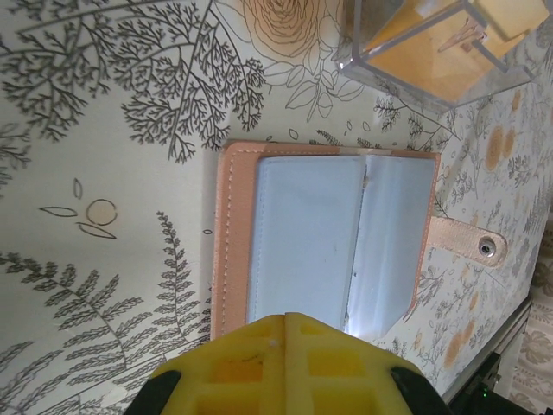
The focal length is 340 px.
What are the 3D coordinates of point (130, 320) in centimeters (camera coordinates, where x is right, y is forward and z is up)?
(-4.5, 10.0, -3.4)

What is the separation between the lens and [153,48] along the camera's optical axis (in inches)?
3.47

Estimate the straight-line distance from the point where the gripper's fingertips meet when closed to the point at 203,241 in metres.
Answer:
0.040

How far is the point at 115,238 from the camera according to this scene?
0.092 m

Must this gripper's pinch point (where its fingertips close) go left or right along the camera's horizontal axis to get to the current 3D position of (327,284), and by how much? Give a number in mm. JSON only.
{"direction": "right", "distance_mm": 19}

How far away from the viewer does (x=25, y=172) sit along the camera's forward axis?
7.6cm

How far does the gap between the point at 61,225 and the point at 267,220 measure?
0.197 ft

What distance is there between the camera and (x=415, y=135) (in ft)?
0.632

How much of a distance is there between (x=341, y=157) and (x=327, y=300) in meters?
0.063

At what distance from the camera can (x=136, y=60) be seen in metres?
0.086

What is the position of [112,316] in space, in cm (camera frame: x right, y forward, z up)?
(-4.8, 9.6, -3.1)

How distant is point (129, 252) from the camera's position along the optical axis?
96mm

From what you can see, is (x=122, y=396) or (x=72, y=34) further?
(x=122, y=396)

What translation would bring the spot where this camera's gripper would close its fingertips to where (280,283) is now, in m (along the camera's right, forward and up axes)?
(-0.001, 0.033, 0.006)

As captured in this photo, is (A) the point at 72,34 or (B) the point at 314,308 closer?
(A) the point at 72,34

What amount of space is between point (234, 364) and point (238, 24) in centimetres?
9.5

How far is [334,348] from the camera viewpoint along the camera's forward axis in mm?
71

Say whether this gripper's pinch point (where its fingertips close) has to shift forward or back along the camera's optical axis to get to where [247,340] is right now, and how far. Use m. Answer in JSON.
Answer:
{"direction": "back", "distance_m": 0.018}

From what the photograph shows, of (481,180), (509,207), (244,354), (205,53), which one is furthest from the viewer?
(509,207)

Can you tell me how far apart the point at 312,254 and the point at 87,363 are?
83mm

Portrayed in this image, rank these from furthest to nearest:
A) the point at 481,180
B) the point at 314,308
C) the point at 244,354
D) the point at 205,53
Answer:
the point at 481,180 > the point at 314,308 > the point at 205,53 > the point at 244,354

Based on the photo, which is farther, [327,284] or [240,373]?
[327,284]

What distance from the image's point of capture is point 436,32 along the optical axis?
0.124 meters

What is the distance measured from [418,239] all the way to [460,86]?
8.8cm

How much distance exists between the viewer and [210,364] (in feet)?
0.224

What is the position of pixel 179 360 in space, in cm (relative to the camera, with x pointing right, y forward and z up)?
(-2.0, 6.8, -3.1)
